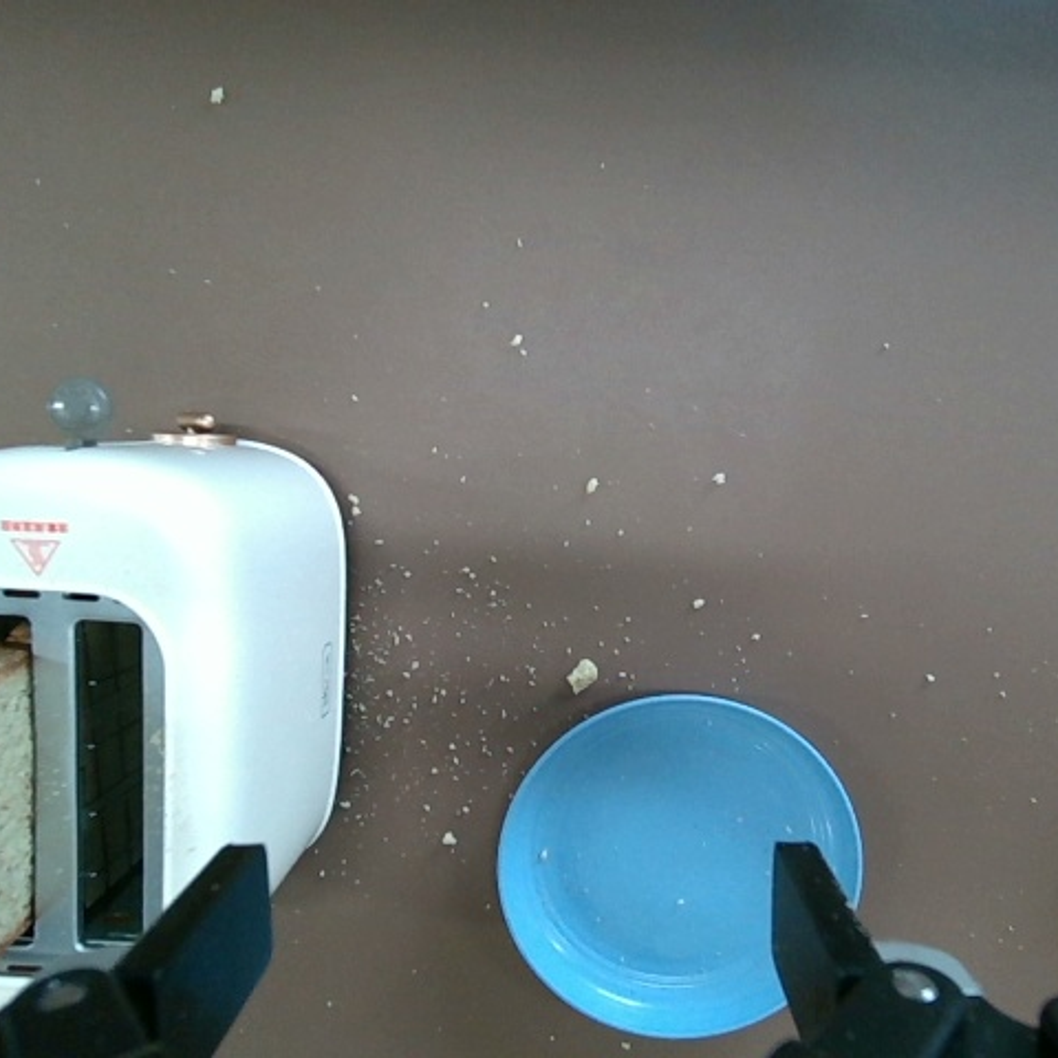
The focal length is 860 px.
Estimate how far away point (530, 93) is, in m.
0.436
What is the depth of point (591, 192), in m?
0.441
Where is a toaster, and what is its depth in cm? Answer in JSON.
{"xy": [170, 563], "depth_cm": 30.4}
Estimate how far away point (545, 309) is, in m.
0.449
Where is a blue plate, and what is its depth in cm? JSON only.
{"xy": [642, 832], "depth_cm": 47.6}
